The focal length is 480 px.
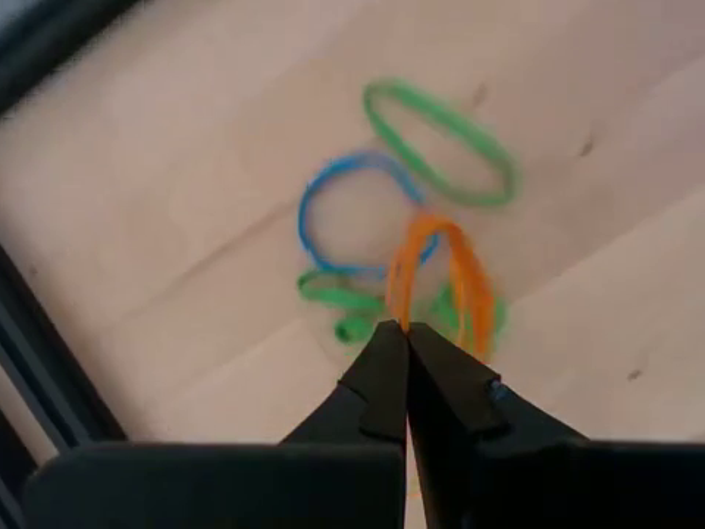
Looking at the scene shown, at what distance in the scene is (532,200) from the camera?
8.09 inches

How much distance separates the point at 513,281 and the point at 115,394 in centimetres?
20.5

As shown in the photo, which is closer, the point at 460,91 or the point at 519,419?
the point at 519,419

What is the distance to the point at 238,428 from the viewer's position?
0.24 meters

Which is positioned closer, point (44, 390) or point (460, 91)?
point (460, 91)

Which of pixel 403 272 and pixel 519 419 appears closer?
pixel 519 419

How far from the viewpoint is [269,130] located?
0.22 meters

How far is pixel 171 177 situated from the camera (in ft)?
0.75

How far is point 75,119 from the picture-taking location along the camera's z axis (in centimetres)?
23.4

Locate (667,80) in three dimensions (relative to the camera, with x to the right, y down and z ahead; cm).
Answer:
(13.0, -7.6, 19.3)

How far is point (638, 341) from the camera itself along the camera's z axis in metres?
0.20

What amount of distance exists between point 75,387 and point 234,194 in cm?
12.7

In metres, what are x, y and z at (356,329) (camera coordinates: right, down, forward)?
(0.002, 0.030, 0.219)

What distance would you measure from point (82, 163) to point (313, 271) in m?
0.13

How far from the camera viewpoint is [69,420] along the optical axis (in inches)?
9.15

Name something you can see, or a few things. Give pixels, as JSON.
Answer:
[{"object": "green band", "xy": [441, 140]}, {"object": "blue band", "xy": [356, 213]}, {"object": "orange rubber band", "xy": [441, 272]}]

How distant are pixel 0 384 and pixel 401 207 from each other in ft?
0.75

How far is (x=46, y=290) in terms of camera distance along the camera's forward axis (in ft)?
0.80
